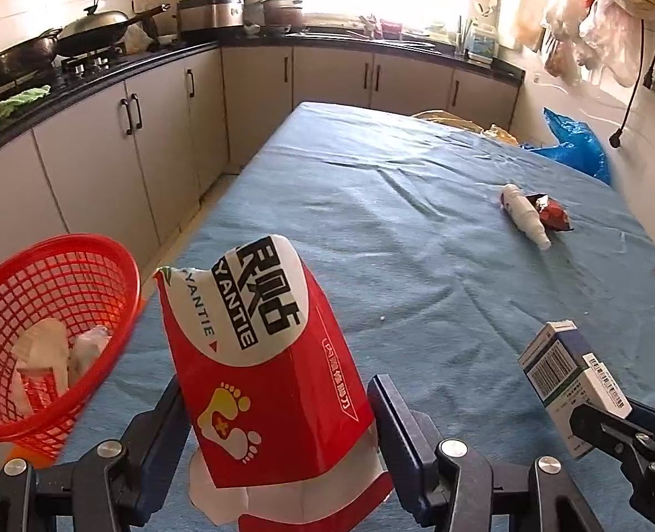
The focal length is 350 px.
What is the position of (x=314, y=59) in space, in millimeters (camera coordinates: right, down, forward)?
(-28, -958, 1386)

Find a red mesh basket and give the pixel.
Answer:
(38, 333)

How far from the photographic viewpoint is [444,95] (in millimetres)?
1394

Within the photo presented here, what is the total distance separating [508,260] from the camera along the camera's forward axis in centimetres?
30.0

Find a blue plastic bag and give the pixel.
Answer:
[575,142]

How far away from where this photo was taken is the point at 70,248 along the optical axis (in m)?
0.258

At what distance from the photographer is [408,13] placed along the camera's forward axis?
5.203ft

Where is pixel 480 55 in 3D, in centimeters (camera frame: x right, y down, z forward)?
(89.1, -118.1, 153.6)

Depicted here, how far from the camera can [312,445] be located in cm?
7.6

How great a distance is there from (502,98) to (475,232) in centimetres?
144.6

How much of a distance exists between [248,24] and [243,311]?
210.1cm

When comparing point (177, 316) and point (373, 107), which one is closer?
point (177, 316)

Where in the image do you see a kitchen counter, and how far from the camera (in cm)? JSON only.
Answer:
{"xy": [71, 81], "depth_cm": 68.6}

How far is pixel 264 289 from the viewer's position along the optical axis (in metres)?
0.088

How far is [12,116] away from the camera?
0.484 m

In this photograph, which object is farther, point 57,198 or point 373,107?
point 373,107

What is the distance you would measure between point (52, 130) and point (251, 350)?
35.17 inches

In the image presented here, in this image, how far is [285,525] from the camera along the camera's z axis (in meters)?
0.075

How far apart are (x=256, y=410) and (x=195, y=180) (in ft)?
5.087

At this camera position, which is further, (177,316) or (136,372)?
(136,372)
